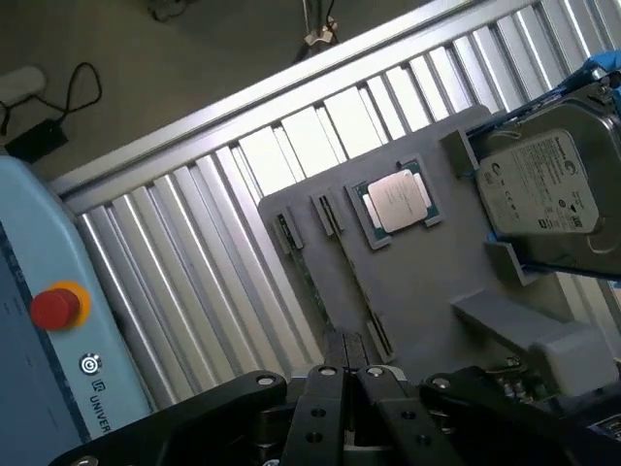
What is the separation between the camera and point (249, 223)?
0.33 m

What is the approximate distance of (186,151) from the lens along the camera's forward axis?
0.33m

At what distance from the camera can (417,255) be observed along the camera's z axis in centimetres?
31.8

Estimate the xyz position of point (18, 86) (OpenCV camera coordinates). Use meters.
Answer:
(-0.907, -0.470, 1.178)

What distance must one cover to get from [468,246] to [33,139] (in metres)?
1.36

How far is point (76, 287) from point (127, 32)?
1.17m

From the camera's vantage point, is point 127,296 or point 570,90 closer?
point 570,90

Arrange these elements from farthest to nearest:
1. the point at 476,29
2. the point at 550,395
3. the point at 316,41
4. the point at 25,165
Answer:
the point at 316,41 → the point at 476,29 → the point at 25,165 → the point at 550,395

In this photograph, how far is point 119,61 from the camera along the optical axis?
1171 millimetres

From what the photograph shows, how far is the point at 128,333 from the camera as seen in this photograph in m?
0.33

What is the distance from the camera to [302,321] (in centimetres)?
32.9

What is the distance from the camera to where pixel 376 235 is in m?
0.31

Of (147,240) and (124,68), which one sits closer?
(147,240)

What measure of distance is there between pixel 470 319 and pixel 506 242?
0.07 m

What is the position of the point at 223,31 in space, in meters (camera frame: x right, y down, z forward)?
(-0.262, -0.628, 1.155)

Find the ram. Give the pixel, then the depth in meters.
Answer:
[306,282], 0.323 meters

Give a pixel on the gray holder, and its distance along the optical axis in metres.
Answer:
(418, 282), 0.319 metres

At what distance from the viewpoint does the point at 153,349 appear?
335 mm

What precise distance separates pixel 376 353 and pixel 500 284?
0.388 feet

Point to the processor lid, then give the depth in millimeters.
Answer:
(398, 202), 303 millimeters
